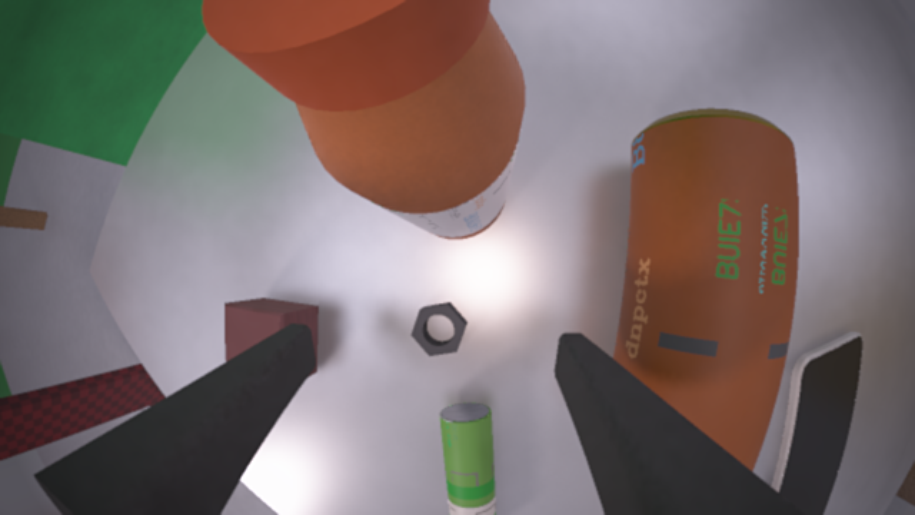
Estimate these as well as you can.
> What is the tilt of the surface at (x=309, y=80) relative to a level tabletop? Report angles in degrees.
90
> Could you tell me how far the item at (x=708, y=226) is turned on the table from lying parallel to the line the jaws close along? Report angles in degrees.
85
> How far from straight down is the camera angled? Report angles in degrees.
6
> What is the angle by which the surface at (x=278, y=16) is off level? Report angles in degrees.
0
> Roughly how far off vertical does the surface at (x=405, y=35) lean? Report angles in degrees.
0
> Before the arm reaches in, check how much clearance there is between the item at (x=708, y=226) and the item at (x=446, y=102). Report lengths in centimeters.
4
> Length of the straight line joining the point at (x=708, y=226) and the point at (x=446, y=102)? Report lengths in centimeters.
8
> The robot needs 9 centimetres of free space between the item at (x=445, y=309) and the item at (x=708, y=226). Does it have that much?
No
